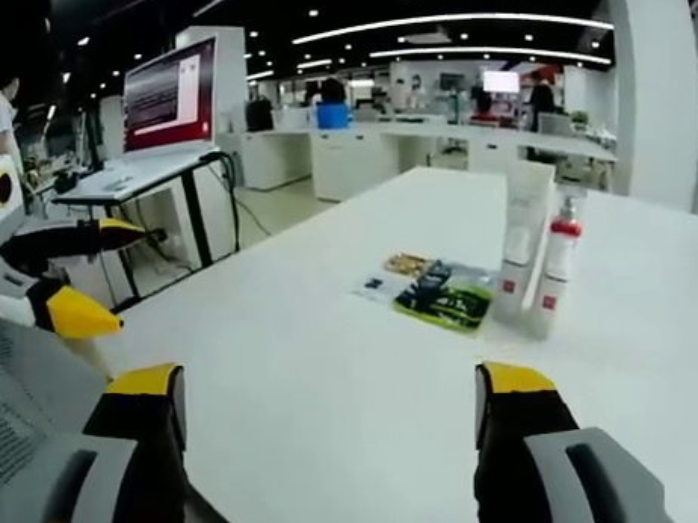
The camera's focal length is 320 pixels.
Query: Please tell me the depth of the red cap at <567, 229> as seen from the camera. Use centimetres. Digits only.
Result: 28.0
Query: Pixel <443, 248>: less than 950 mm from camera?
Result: yes
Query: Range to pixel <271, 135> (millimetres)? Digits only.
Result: 3284
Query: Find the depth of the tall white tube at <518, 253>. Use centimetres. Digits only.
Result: 31.8
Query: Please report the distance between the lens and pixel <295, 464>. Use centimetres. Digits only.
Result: 22.0
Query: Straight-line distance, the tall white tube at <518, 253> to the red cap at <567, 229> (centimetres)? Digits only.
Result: 6.2
